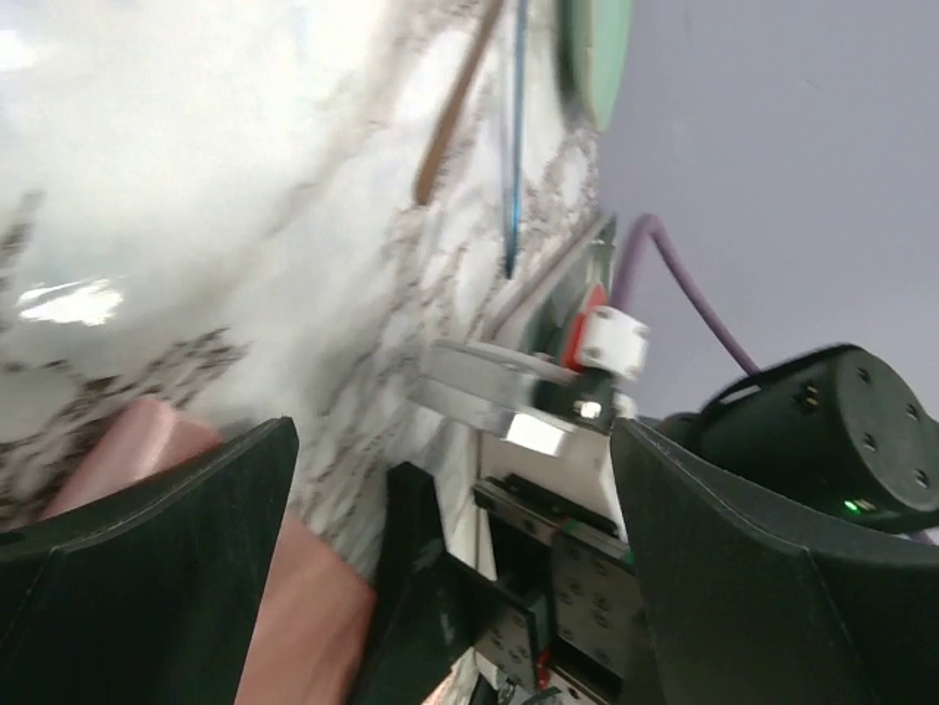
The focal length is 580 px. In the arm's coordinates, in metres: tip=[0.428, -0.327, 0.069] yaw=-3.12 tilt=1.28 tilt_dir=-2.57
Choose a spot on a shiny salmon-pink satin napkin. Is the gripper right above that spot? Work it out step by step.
Shiny salmon-pink satin napkin: pixel (311, 630)
Where the gripper would land: (293, 406)
Error right in the image ≈ -0.006 m (measured in the arm's xy plane; from this camera angle, the point appears right of the landing spot)
Error up in the image ≈ -0.078 m
Image right, in the arm's axes = (cos(yaw), sin(yaw)) = (cos(-3.12), sin(-3.12)) = (-1.000, -0.022)
Image up, in the arm's axes = (-sin(yaw), cos(yaw)) = (0.022, -1.000)
Move = error right × image right + error up × image up = -0.006 × (-1.000, -0.022) + (-0.078) × (0.022, -1.000) = (0.004, 0.078) m
Target = tip + move = (0.428, -0.327) + (0.004, 0.078) = (0.432, -0.249) m
Distance to move = √(0.004² + 0.078²) = 0.078 m
Lined up (within 0.02 m)? 0.078 ≥ 0.02, so no
